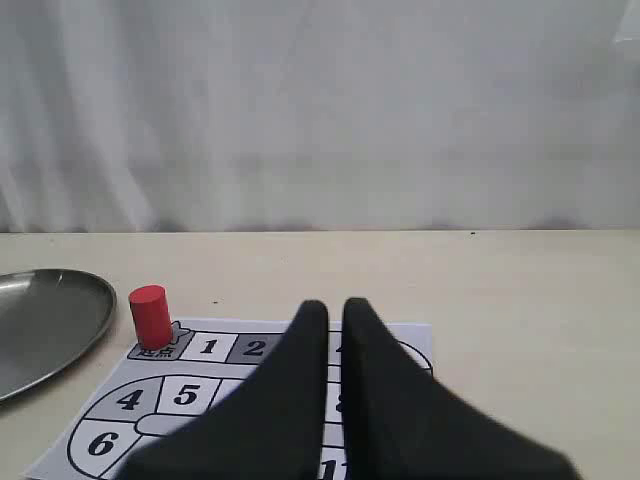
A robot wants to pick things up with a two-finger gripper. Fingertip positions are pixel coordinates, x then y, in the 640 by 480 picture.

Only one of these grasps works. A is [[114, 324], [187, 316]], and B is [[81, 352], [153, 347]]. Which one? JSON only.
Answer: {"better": "A", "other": "misses"}

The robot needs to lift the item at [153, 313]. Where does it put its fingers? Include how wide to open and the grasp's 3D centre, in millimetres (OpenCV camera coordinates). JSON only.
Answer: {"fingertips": [[122, 327], [180, 313]], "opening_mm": 55, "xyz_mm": [-166, 99, 493]}

